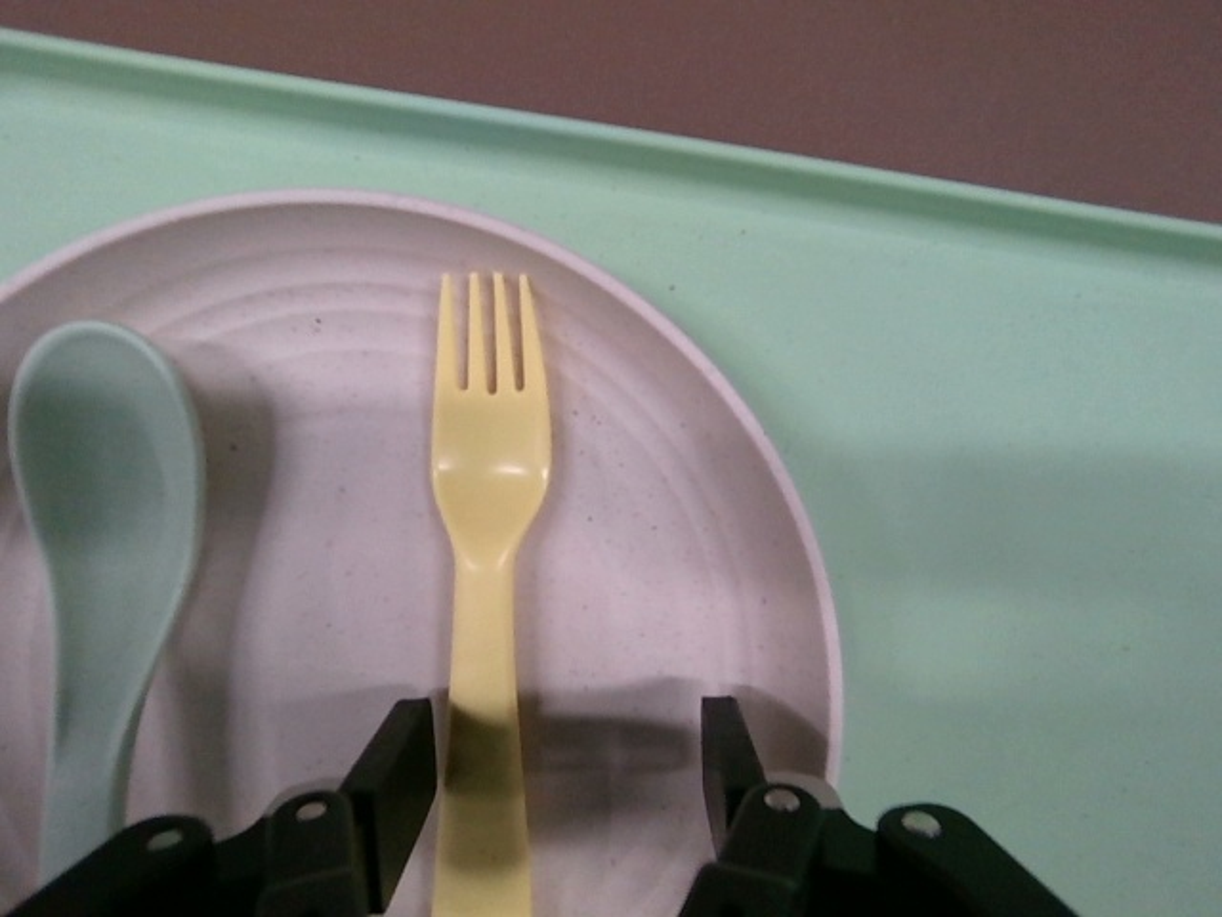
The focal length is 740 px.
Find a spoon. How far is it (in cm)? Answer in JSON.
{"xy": [104, 425], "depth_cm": 14.4}
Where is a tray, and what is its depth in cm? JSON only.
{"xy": [978, 373], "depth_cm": 17.2}
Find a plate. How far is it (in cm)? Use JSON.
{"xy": [673, 581], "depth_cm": 16.5}
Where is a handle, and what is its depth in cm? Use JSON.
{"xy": [482, 877], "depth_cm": 15.1}
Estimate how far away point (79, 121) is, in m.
0.16
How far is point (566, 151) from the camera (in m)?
0.16
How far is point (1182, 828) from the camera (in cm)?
17.6
